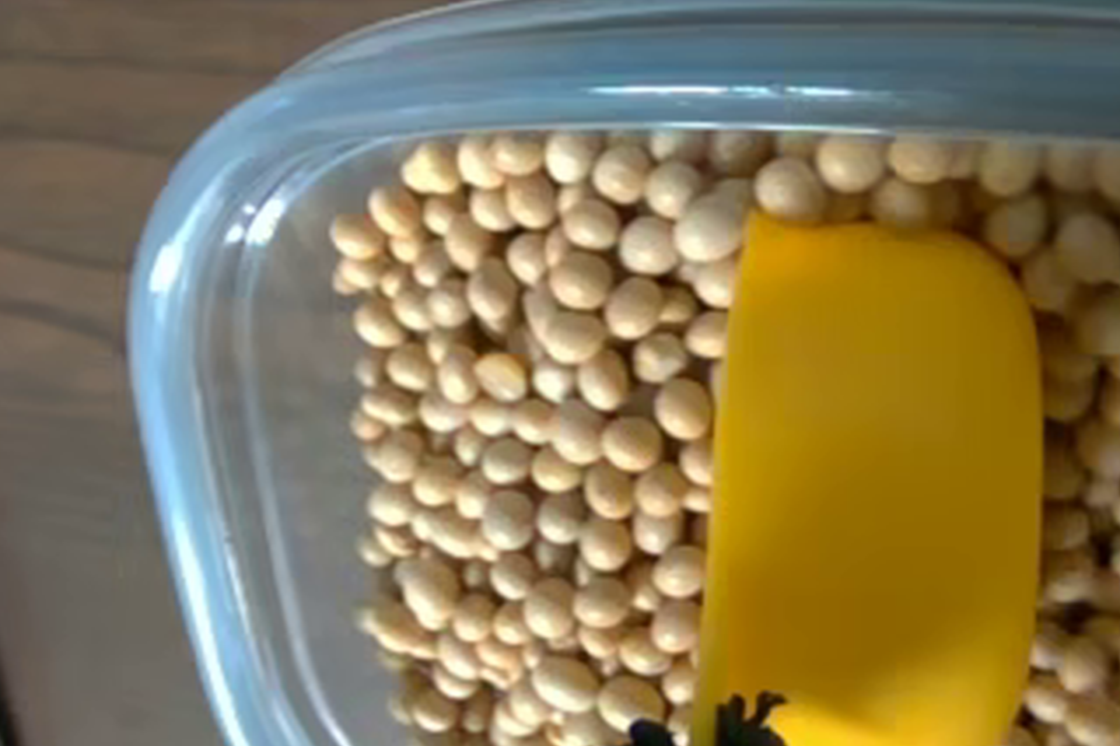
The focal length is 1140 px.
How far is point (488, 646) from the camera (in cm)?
15.4
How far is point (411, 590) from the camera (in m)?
0.153
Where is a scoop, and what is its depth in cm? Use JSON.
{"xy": [876, 460], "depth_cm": 10.8}
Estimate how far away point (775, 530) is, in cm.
10.8
